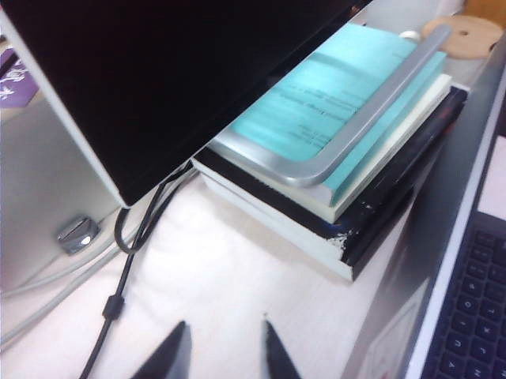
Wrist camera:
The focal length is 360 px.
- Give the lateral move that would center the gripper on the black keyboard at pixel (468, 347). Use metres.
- For the black keyboard at pixel (468, 347): 0.178 m right.
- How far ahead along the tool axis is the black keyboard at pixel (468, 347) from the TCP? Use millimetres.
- 131 mm in the pointing direction.
